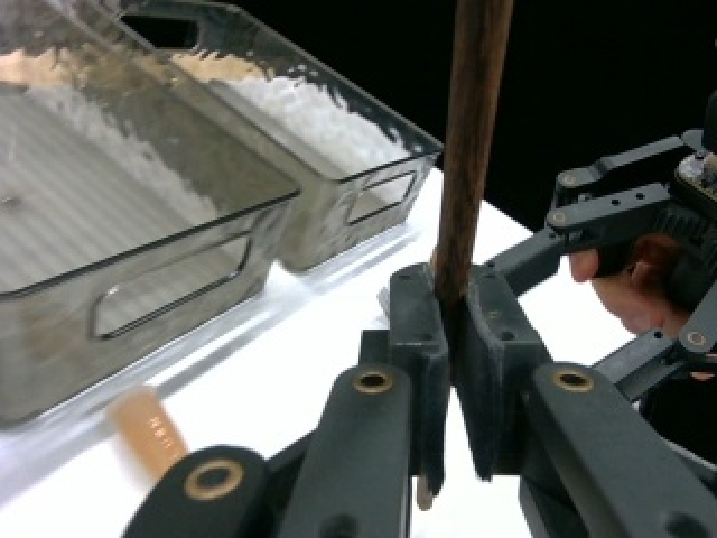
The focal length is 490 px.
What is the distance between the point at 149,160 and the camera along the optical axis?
331 mm

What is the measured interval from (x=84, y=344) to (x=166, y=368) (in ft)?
0.169

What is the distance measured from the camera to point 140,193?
0.335 m

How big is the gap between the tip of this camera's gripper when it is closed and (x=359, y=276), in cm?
24.4

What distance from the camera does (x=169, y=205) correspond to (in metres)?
0.336

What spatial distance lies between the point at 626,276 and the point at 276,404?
0.178 metres

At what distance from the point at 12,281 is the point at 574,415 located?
0.274 meters

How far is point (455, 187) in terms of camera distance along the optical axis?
78mm

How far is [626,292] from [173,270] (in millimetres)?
242

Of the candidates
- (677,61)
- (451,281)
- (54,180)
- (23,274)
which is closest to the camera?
(451,281)

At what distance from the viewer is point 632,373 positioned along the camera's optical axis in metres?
0.138

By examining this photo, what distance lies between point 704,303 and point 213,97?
0.946ft

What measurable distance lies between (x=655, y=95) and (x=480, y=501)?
0.743 meters

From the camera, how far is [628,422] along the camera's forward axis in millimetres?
58

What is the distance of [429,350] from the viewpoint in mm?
77

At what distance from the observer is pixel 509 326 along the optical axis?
0.080m

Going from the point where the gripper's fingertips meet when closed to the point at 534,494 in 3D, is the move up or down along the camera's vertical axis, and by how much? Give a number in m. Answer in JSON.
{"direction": "down", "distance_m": 0.028}

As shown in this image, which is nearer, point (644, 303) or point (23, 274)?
point (644, 303)

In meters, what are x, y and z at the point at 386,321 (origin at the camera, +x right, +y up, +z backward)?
(0.020, -0.036, -0.327)

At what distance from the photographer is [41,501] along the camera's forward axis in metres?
0.187

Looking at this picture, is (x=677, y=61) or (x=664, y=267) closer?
(x=664, y=267)

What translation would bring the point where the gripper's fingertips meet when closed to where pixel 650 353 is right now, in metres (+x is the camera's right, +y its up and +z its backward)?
(0.068, -0.019, -0.029)

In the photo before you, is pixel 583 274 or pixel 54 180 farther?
pixel 54 180

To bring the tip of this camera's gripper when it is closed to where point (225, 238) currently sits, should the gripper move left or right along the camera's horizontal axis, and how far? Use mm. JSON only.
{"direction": "left", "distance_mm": 83}

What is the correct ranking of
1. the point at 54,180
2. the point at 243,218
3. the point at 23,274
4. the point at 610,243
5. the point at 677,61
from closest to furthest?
1. the point at 610,243
2. the point at 243,218
3. the point at 23,274
4. the point at 54,180
5. the point at 677,61

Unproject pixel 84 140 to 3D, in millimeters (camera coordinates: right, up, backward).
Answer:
(-193, 91, -358)

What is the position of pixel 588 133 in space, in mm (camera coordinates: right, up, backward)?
(396, 234, -801)
